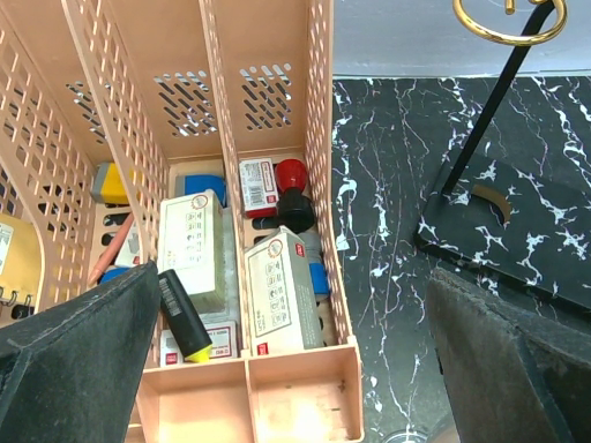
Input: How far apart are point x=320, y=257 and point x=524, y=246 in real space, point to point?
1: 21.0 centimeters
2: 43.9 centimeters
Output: 1: 21.0 centimeters
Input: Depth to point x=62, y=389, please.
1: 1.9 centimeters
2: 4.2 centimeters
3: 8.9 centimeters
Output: 3: 8.9 centimeters
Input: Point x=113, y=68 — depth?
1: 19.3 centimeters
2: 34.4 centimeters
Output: 2: 34.4 centimeters
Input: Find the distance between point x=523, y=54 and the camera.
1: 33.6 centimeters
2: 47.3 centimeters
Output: 1: 33.6 centimeters
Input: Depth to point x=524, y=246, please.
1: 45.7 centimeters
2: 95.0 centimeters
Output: 1: 45.7 centimeters
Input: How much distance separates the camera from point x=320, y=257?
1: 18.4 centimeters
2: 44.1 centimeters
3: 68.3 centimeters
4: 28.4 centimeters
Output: 2: 44.1 centimeters
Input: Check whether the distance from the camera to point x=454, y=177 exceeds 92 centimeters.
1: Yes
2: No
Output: 2: No
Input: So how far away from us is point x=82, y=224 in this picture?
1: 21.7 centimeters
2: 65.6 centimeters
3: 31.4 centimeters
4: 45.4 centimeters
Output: 4: 45.4 centimeters
